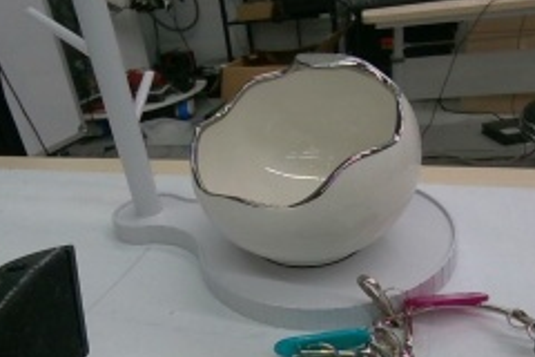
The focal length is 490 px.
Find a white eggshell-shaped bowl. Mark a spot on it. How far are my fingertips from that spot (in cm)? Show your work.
Where the fingertips would meet: at (296, 273), depth ≈ 11.2 cm
White eggshell-shaped bowl: at (306, 159), depth ≈ 33.2 cm
Ahead = object depth - fingertip depth = 33.2 - 11.2 = 22.0 cm
Right of the fingertips ≈ 2.4 cm
Down from the fingertips ≈ -6.5 cm
Total distance = sqrt(ahead^2 + right^2 + down^2) = sqrt(22.0^2 + 2.4^2 + (-6.5)^2) = 23.1 cm
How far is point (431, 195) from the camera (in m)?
0.376
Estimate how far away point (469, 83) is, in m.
2.135
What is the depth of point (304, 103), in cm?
31.5
